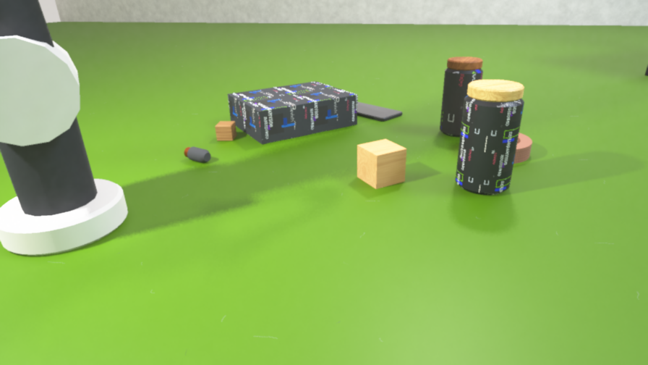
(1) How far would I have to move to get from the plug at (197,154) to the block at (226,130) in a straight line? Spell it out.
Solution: Twelve centimetres.
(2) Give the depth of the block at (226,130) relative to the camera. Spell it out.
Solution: Seventy-nine centimetres.
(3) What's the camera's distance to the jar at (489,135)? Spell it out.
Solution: Fifty-three centimetres.
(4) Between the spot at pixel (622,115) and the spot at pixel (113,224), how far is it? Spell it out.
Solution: Ninety-seven centimetres.
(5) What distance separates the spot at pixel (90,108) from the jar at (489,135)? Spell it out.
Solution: Ninety-five centimetres.
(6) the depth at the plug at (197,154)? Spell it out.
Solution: Sixty-nine centimetres.
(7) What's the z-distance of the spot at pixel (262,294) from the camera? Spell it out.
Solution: Thirty-nine centimetres.
